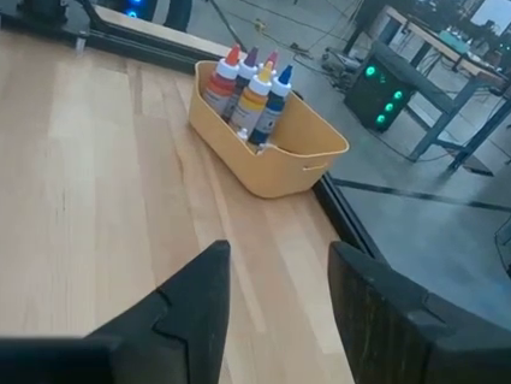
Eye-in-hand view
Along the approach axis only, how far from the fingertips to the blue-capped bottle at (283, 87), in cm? ~44.3 cm
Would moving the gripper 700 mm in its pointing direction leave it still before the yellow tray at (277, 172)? no
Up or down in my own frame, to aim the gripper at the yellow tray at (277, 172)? down
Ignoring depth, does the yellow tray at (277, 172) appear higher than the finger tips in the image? yes
